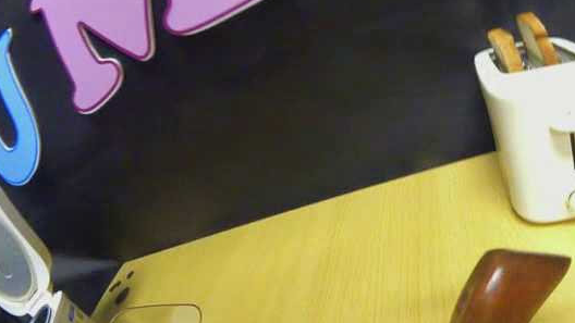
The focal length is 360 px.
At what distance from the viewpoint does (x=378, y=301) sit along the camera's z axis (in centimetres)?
31.1

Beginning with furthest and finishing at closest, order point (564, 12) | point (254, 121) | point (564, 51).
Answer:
1. point (254, 121)
2. point (564, 12)
3. point (564, 51)

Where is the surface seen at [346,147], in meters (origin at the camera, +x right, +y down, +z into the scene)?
(0.082, -0.022, 0.483)

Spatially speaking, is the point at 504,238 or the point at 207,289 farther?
the point at 207,289

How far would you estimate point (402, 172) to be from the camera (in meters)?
0.496

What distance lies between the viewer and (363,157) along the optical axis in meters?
0.489

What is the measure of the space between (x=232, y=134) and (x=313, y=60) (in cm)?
16.2

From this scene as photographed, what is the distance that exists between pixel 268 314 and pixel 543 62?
43.8 centimetres

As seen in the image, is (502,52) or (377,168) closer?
(502,52)

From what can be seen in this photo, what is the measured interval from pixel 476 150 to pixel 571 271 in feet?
0.894

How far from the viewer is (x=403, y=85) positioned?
16.02 inches

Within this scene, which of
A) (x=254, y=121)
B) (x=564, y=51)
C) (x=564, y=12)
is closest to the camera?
(x=564, y=51)

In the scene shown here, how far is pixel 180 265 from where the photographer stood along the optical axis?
639 mm

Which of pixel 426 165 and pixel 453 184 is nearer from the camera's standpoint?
pixel 453 184

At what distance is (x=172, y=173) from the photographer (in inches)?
22.04

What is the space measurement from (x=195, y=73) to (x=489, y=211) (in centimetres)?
40.8

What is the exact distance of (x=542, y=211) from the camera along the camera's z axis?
26.0cm

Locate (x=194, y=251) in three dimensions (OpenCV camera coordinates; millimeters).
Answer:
(-195, 184, 659)

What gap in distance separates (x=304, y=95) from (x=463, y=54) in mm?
201

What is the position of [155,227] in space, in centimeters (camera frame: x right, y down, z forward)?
(-28.5, 13.4, 68.0)

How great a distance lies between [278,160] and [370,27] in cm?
24.5

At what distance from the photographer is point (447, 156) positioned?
459mm

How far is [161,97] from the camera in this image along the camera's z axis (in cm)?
46.1
